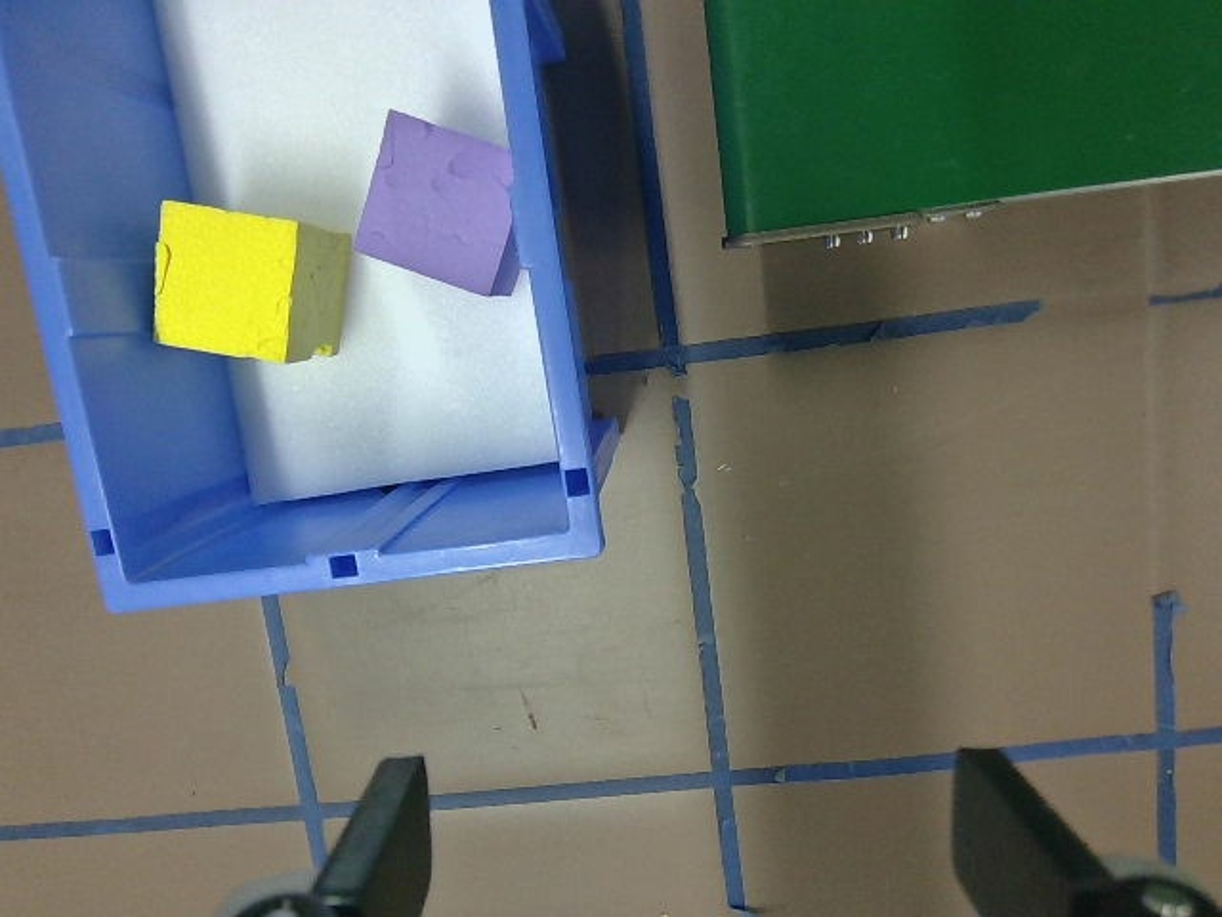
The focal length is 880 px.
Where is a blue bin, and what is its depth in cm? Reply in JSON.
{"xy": [90, 144], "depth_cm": 36.0}
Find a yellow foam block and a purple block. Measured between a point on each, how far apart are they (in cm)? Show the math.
Yellow foam block: at (252, 285), depth ≈ 37.0 cm
Purple block: at (440, 218), depth ≈ 36.2 cm
Gap in the image plane ≈ 8.4 cm
Depth gap = 37.0 − 36.2 = 0.8 cm
Total distance = √(gap in the image plane² + depth gap²) = √(8.4² + 0.8²) = 8.4 cm
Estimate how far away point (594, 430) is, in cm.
42.0
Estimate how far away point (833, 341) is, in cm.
44.5
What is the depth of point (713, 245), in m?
0.441
